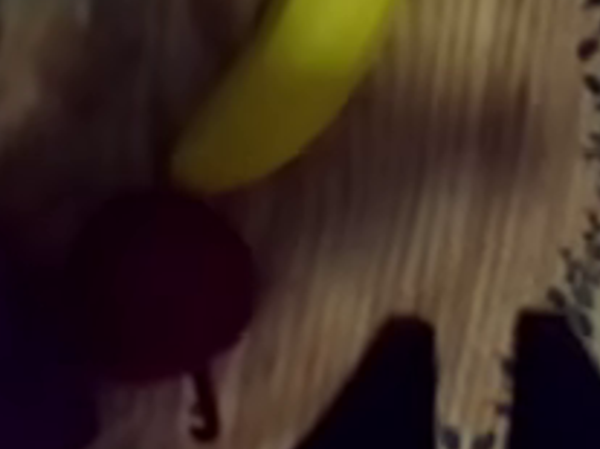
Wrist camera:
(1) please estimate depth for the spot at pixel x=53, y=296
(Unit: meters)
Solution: roughly 0.285 m
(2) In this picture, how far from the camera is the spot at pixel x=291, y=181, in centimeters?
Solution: roughly 30.7 cm
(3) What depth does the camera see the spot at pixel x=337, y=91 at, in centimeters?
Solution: roughly 27.3 cm
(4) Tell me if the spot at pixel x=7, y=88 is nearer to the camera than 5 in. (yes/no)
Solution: no
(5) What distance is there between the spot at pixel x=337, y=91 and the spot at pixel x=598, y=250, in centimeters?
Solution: roughly 9.8 cm
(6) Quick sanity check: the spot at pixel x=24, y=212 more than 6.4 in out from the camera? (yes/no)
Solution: yes
